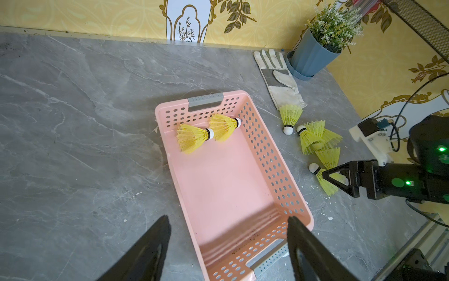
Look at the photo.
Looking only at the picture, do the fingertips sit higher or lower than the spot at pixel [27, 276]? Higher.
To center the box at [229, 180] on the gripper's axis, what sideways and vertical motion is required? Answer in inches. 0.4 inches to the right, 6.1 inches down.
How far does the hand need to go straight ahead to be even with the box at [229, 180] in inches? 8.3 inches.
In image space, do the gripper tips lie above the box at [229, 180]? No.
